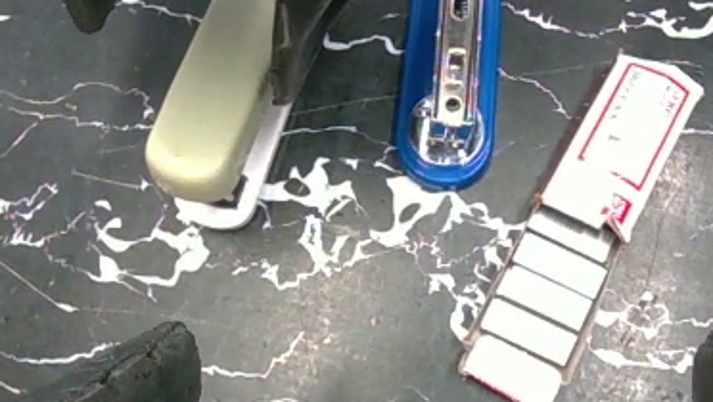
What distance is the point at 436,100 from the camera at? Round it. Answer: About 29cm
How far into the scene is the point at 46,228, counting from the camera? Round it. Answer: About 32cm
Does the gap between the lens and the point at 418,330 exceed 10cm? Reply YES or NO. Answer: YES
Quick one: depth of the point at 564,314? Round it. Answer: About 29cm
